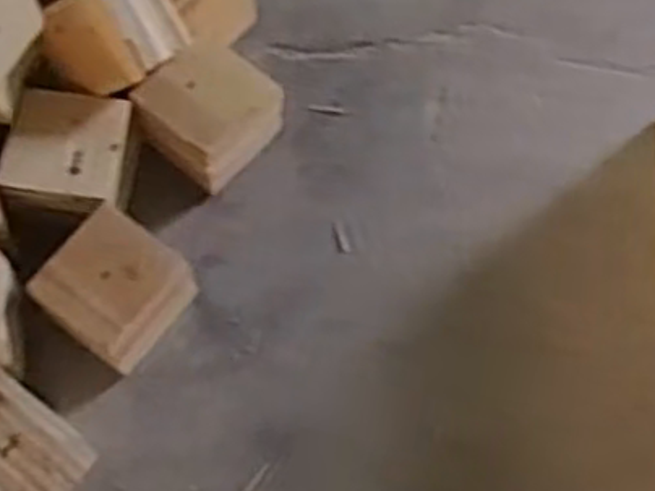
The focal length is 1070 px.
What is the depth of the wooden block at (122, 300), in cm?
89.8
